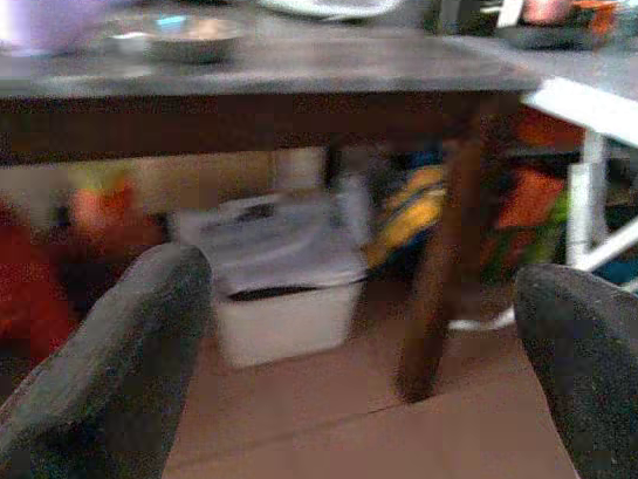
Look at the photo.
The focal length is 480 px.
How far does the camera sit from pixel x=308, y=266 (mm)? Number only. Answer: 1038
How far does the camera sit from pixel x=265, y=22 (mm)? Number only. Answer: 841
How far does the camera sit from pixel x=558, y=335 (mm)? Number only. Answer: 85
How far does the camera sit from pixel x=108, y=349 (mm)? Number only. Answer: 65
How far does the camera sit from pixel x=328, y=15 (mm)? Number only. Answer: 900
